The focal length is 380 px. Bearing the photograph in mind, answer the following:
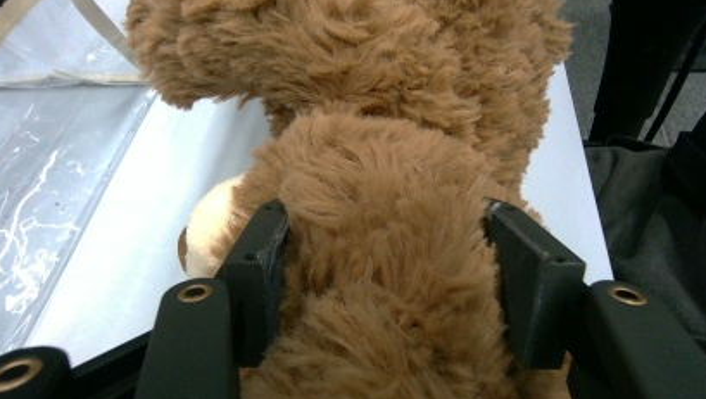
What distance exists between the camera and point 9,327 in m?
0.212

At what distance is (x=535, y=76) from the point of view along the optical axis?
13.6cm

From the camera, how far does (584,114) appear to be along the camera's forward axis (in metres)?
1.011

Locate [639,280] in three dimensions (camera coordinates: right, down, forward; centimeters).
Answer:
(19.2, 5.4, 24.9)

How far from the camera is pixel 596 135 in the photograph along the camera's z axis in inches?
18.73

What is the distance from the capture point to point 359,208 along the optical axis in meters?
0.085

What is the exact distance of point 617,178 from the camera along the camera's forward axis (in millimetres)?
324

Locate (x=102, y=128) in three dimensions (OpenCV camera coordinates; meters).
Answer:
(-0.190, -0.054, 0.283)

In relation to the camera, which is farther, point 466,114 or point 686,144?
point 686,144

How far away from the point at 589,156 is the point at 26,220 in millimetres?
466

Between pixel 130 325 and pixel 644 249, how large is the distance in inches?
13.13

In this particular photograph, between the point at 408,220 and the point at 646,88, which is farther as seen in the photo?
the point at 646,88

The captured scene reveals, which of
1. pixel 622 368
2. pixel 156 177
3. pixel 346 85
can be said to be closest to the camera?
pixel 622 368

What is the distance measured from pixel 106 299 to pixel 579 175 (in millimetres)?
282

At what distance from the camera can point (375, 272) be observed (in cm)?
7.9

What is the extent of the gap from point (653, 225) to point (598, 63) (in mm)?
1055

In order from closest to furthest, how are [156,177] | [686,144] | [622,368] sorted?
1. [622,368]
2. [156,177]
3. [686,144]

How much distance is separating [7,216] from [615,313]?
0.337 m

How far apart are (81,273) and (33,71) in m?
0.218

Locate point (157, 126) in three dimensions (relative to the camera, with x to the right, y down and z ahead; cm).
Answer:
(-14.5, -5.4, 27.8)

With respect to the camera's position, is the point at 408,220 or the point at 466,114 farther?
the point at 466,114

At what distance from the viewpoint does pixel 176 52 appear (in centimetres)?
13.0

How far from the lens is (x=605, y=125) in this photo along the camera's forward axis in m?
0.458
